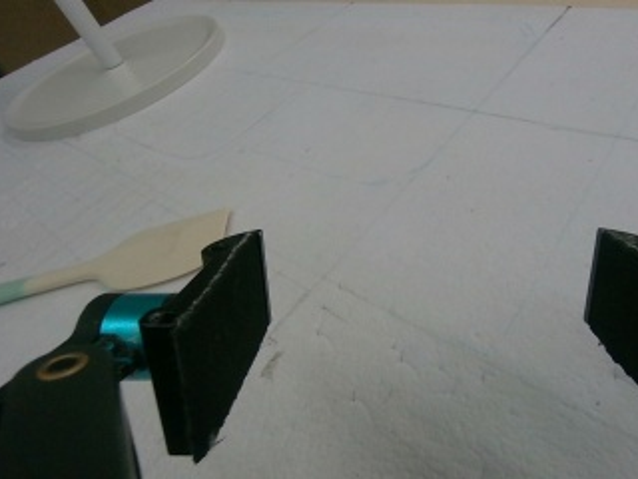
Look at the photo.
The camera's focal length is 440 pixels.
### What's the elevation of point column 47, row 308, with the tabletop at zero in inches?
0.0

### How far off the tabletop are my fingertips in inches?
1.7

